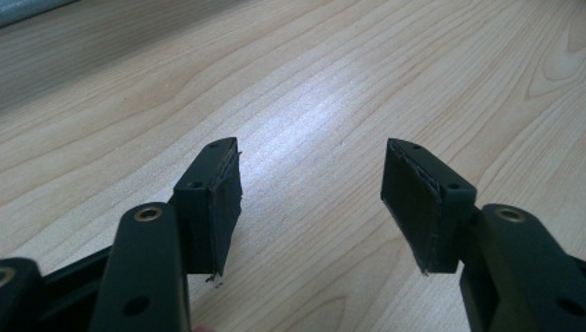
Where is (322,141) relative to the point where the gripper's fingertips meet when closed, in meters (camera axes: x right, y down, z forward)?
(0.005, -0.014, 0.043)

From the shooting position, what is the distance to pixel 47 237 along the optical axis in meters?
0.116

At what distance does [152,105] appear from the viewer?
0.472ft

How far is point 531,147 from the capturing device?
0.593ft

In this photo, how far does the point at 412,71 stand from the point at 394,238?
4.17 inches

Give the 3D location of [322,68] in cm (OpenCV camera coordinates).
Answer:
(1.7, -5.6, 17.2)

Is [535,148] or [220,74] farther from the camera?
[535,148]

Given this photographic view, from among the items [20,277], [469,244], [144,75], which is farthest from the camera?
[144,75]

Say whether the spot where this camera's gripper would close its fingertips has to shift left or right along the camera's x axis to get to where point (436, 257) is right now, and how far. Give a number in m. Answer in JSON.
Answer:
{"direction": "right", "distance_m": 0.029}

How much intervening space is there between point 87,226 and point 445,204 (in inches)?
5.10

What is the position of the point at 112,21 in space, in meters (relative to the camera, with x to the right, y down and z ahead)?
(-0.095, -0.076, 0.157)

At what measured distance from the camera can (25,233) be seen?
0.115 meters

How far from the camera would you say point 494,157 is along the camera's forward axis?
0.566 feet

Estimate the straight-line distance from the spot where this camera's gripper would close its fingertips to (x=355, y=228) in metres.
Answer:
0.045

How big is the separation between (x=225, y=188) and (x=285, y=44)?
0.379 ft

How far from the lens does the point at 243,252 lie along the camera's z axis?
0.127 metres

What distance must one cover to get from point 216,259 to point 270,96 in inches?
3.94

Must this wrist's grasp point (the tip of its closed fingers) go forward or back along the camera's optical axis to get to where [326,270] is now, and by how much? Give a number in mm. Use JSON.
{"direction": "forward", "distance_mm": 20}

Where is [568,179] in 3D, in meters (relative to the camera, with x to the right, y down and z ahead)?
(0.164, 0.008, 0.177)

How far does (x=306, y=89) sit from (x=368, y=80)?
3.9 cm

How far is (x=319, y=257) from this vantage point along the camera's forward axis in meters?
0.133

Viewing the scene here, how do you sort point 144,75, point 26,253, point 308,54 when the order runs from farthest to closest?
point 308,54 > point 144,75 > point 26,253

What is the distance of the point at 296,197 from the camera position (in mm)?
141

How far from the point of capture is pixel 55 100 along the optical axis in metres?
0.136

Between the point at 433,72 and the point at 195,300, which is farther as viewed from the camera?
the point at 433,72

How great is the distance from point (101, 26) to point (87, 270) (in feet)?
0.459

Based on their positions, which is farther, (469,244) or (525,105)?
(525,105)
